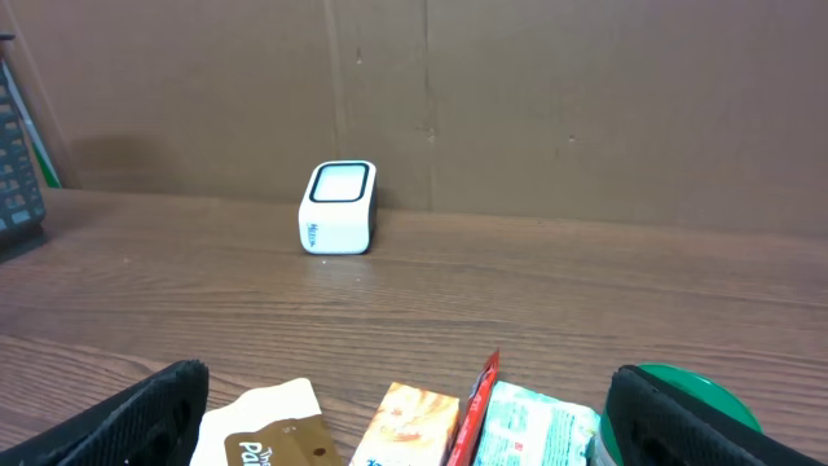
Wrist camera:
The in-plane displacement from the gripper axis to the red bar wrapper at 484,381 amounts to 52mm right and 151mm down.
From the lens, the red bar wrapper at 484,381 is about 300mm away.
